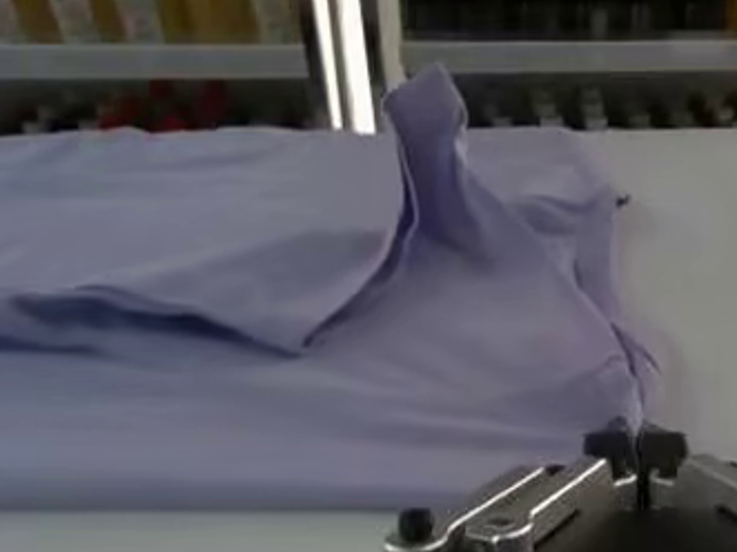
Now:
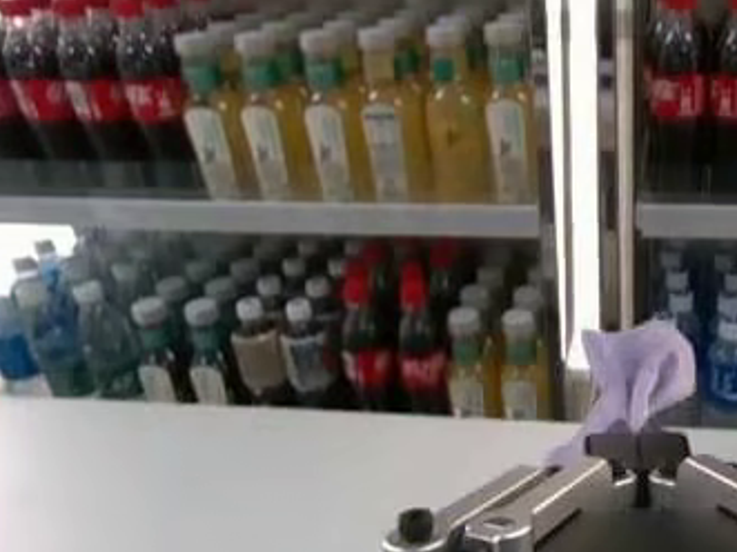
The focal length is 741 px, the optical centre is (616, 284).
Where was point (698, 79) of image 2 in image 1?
out of view
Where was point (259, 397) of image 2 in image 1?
hidden
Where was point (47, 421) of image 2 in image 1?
out of view
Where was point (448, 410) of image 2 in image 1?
hidden
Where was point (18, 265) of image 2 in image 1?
out of view
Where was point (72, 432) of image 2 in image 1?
out of view
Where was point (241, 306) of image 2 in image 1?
out of view
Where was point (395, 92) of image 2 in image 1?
out of view
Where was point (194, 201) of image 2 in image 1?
out of view
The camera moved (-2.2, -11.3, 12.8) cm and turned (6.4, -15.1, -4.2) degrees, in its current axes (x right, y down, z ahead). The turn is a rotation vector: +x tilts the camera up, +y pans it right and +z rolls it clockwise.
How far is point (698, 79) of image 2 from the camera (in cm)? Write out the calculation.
Same point in image 1: out of view, so can't triangulate
Depth ≈ 80.2 cm
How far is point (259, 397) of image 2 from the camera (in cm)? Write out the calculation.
Same point in image 1: hidden, so can't triangulate
Depth ≈ 100.2 cm
